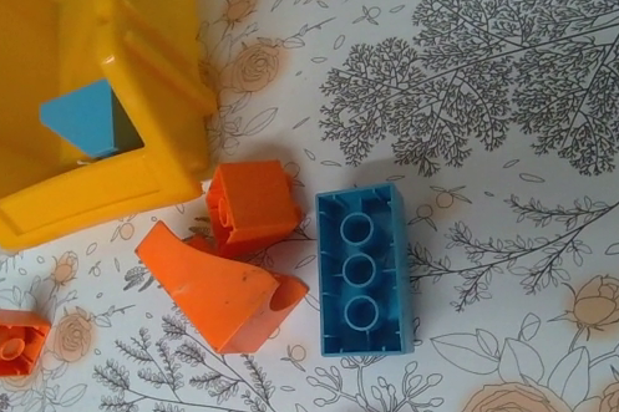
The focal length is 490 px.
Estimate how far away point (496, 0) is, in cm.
20.3
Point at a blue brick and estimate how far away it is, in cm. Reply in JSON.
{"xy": [363, 270], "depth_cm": 18.9}
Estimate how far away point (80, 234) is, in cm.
27.3
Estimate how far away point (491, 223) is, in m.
0.19
